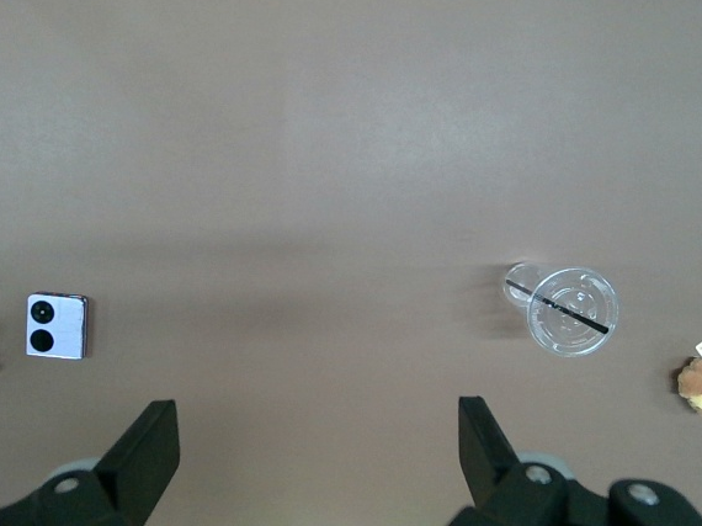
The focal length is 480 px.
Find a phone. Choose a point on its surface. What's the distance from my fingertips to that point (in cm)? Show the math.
Where the fingertips would meet: at (318, 405), depth ~ 16.4 cm
Phone: at (58, 324), depth ~ 64.3 cm
Ahead = object depth - fingertip depth = 64.3 - 16.4 = 47.9 cm
Right of the fingertips ~ -38.6 cm
Down from the fingertips ~ 6.6 cm
Straight-line distance = sqrt(ahead**2 + right**2 + down**2) = sqrt(47.9**2 + (-38.6)**2 + 6.6**2) = 61.9 cm
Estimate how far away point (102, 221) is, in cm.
64.5
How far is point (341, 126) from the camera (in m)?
0.629
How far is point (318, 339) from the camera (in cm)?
66.3
